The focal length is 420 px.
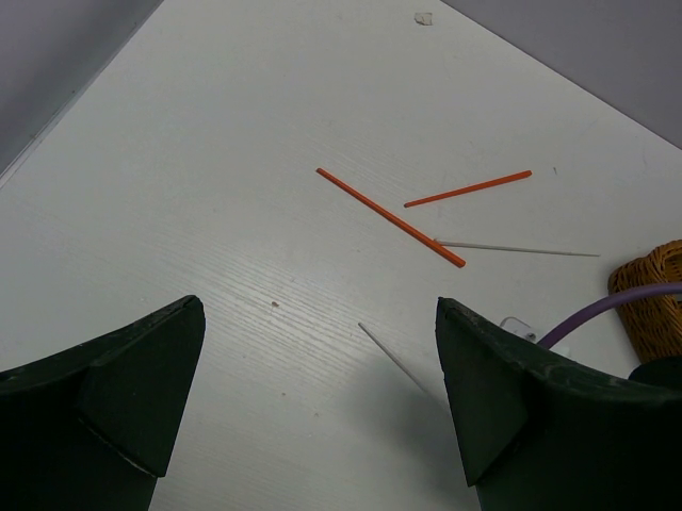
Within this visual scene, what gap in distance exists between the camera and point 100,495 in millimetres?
87

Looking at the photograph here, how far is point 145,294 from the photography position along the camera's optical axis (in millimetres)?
357

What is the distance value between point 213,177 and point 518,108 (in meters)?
0.413

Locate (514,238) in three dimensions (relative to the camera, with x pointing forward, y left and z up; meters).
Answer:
(0.487, -0.212, 0.024)

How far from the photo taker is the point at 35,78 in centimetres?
37.4

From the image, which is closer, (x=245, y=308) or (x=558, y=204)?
(x=245, y=308)

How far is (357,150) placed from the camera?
1.515ft

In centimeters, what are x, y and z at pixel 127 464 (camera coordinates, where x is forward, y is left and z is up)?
(9.6, 4.8, -4.8)

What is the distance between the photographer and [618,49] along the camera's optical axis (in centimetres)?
55.1

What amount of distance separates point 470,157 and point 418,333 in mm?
232

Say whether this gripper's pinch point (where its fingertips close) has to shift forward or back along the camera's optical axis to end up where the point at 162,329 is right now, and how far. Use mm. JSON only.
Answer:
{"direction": "back", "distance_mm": 35}

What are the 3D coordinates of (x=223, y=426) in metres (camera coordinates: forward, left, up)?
(0.344, 0.091, -0.138)

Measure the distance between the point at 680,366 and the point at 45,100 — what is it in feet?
1.706

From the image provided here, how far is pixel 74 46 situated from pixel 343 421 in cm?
43.5

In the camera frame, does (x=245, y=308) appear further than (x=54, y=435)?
Yes

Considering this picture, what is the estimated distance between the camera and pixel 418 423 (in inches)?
15.32

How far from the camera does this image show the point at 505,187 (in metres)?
0.507

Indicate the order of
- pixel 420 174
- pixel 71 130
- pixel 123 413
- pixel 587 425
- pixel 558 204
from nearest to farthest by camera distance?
pixel 587 425 → pixel 123 413 → pixel 71 130 → pixel 420 174 → pixel 558 204

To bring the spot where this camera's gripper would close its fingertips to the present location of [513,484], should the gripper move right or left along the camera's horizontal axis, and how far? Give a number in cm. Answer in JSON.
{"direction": "right", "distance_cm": 4.2}

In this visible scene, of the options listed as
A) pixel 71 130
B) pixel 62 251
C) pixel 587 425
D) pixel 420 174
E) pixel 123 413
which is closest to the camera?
pixel 587 425

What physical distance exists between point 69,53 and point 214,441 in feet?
1.257

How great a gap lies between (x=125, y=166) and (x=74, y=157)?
4.4cm

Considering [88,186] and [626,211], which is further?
[626,211]

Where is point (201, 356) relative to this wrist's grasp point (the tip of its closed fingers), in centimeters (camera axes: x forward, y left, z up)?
(20.6, 10.6, -6.5)

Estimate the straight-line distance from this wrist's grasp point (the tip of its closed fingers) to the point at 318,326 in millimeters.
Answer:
246

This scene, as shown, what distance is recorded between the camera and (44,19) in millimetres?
359

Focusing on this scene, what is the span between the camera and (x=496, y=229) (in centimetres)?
48.4
